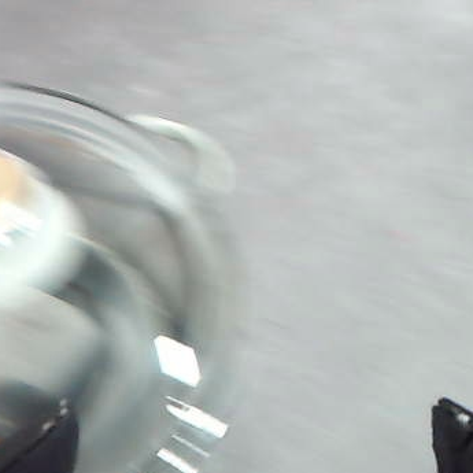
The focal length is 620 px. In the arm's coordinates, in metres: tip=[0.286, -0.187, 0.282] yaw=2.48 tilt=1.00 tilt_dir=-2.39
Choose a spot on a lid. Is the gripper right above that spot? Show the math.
Lid: at (17, 247)
Going straight down, the gripper lands: below the image
Offset right in the image ≈ -0.078 m
Offset up in the image ≈ 0.110 m
Image right, in the arm's axes = (cos(yaw), sin(yaw)) = (cos(2.48), sin(2.48)) = (-0.789, 0.614)
Image up, in the arm's axes = (-sin(yaw), cos(yaw)) = (-0.614, -0.789)
Move = offset right · image right + offset up · image up = -0.078 · (-0.789, 0.614) + 0.110 · (-0.614, -0.789) = (-0.006, -0.135) m
Goal = tip + move = (0.286, -0.187) + (-0.006, -0.135) = (0.280, -0.322) m
Distance to move = √((-0.006)² + (-0.135)²) = 0.135 m
Lined up (within 0.02 m)? 0.135 ≥ 0.02, so no
